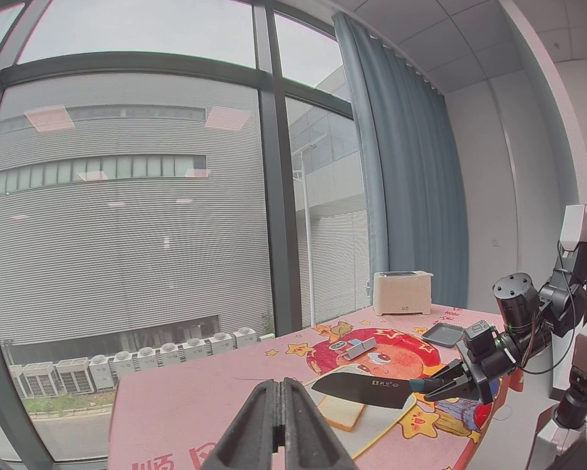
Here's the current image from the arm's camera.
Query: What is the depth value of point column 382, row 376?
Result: 17.0 in.
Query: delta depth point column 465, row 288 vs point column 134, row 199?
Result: 66.0 in.
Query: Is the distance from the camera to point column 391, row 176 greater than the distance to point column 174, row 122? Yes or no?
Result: Yes.
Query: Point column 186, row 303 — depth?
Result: 36.3 in.
